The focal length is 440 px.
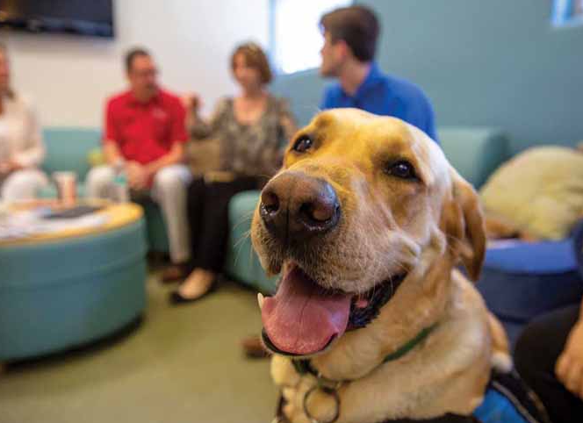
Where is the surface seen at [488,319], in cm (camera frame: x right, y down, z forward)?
(44, 24, 95)

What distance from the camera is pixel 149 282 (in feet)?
9.81

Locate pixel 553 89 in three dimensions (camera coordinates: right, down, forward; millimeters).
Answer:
(1437, -666, 2399)

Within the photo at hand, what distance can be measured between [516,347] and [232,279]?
2.21 m

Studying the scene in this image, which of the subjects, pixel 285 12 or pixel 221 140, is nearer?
pixel 221 140

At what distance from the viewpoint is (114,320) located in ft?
6.84

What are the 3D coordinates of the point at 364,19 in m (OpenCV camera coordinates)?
(0.27, -0.71, 1.66)

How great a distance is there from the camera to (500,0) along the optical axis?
103 inches

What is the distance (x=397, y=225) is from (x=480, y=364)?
0.32 metres

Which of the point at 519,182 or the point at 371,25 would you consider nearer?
the point at 371,25

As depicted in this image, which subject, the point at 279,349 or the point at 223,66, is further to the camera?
the point at 223,66

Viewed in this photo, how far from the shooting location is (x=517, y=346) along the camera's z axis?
3.39 feet

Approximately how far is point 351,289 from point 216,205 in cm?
222

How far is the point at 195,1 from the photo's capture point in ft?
16.3

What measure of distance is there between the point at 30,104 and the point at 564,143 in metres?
3.49

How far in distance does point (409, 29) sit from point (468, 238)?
2.77m

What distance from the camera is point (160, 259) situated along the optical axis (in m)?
3.52

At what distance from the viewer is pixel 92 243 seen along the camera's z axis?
195cm

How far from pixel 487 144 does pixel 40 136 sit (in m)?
3.11

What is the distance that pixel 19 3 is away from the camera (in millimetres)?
3953

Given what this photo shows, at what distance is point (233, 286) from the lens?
9.55 ft

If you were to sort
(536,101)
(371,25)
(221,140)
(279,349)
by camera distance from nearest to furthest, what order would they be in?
1. (279,349)
2. (371,25)
3. (536,101)
4. (221,140)

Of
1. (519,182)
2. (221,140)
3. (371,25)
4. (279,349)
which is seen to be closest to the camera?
(279,349)
